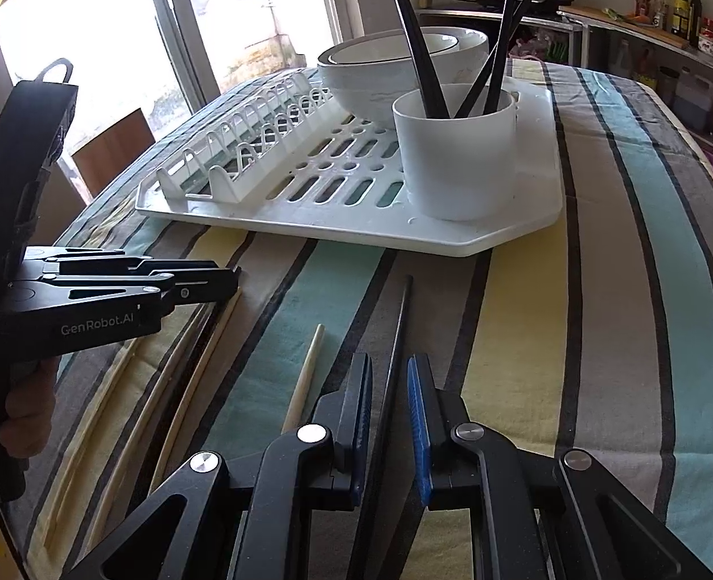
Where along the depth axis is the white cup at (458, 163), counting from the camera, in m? I'd say 0.160m.
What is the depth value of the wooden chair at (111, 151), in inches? 34.9in or so.
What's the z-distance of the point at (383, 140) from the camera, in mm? 281mm, roughly.
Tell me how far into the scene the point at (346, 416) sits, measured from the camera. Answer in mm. 89mm from the camera.
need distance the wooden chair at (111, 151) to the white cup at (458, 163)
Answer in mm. Roughly 1200mm.
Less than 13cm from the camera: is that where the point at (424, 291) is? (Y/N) N.
